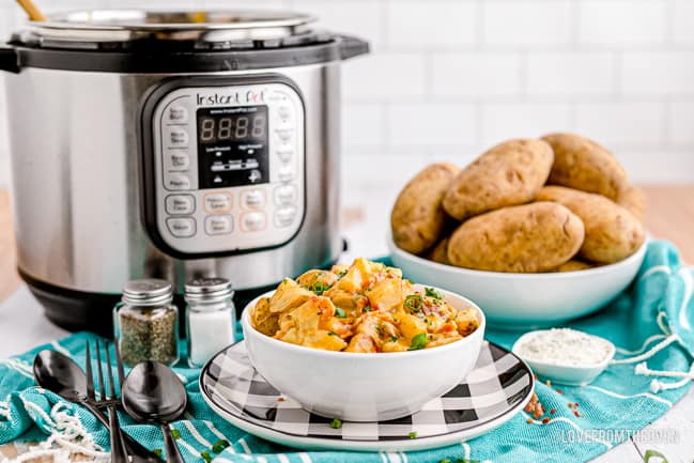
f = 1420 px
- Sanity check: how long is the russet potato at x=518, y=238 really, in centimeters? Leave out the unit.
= 10.5
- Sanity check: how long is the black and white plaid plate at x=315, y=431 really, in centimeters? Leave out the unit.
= 20.7
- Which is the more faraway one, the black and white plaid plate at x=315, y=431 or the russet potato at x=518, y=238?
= russet potato
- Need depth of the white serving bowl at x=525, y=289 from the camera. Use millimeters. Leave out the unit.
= 1094
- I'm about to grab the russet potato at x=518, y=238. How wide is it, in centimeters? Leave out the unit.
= 5.1
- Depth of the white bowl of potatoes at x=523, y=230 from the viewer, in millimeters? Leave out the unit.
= 1092
